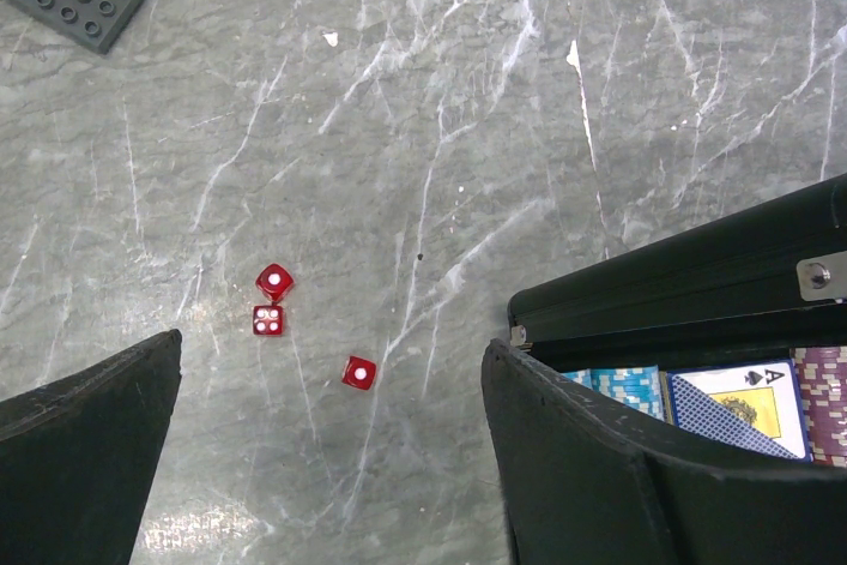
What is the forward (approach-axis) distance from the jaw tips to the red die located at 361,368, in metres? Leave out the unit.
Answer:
0.077
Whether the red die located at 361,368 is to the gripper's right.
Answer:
yes
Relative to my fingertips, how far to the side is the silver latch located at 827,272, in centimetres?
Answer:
11.8 to the right
